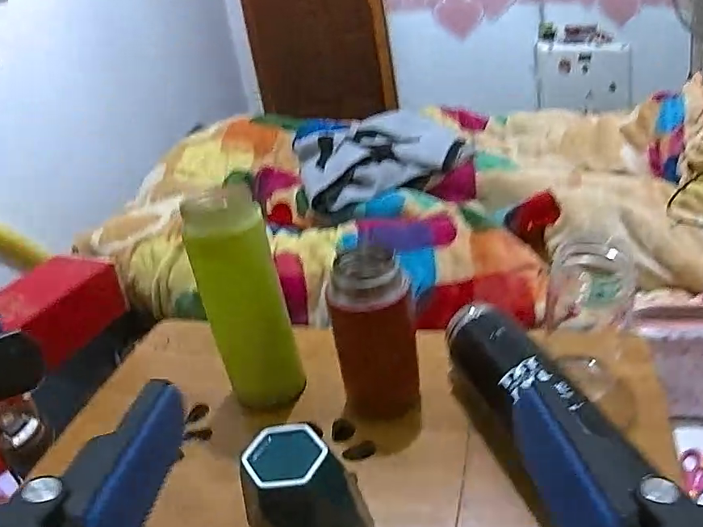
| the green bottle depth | 34 cm |
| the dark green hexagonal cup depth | 23 cm |
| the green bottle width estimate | 6 cm |
